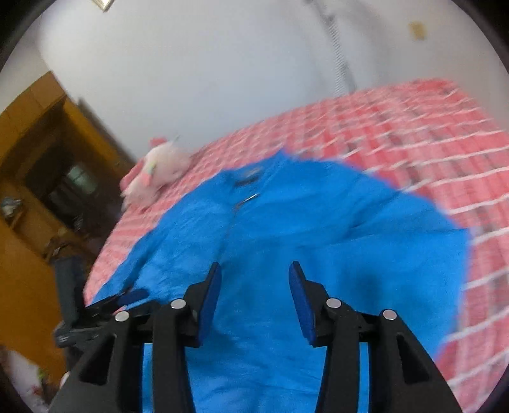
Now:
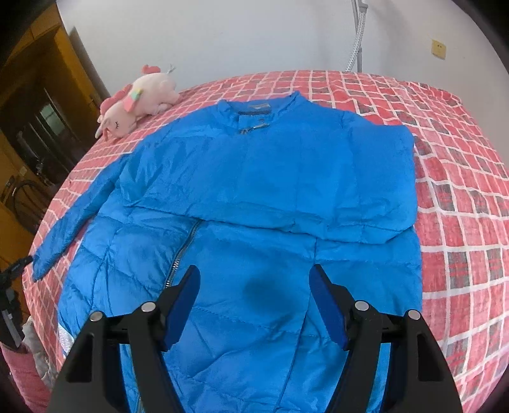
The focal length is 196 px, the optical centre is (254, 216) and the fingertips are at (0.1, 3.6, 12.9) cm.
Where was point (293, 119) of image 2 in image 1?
[279, 183]
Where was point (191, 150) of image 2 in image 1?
[200, 228]
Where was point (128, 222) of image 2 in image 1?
[161, 291]
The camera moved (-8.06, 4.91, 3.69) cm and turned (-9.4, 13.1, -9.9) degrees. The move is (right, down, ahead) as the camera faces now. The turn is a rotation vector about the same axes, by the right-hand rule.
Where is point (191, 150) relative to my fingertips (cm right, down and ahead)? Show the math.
Same point in image 1: (200, 228)
Lens distortion: small
Without the rotation = (200, 228) rotated by (9.4, -13.1, 9.9) degrees = (149, 181)
Shift in x = 149 - 191 = -42 px
Pixels from centre = 149 - 254 = -105 px
Depth = (focal length * move right - pixels from centre * move ahead) / shift = (196 * (-8.06) - (-105) * 3.69) / (-42) = (-1579.76 - (-387.45)) / (-42) = -1192.31 / (-42) = 28.4 cm
Right of the camera ≈ -10.0 cm
Down from the camera ≈ -10.4 cm
Offset = (right, down, depth) - fingertips = (-10.0, -10.4, 28.4) - (0.1, 3.6, 12.9) = (-10.1, -14.0, 15.5) cm
Is that point where the fingertips would close? no
